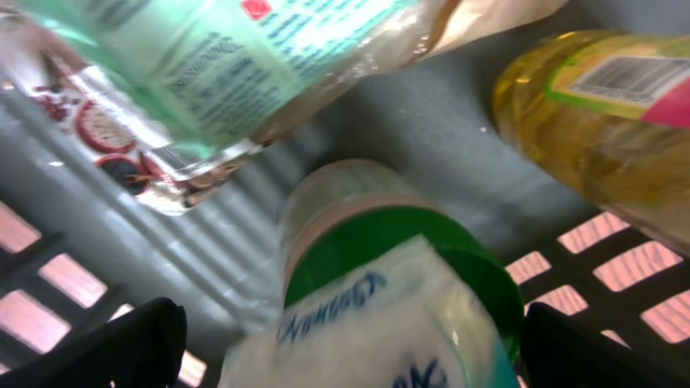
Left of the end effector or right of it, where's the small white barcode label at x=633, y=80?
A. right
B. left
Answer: A.
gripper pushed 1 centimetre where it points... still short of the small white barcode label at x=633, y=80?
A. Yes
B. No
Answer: A.
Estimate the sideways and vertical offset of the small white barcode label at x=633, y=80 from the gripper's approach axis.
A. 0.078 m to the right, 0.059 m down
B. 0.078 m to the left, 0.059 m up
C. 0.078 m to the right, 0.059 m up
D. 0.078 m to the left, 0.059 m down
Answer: C.
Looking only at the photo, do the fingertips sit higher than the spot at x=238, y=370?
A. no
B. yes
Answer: B.
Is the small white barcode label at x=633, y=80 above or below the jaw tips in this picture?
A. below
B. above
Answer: B.
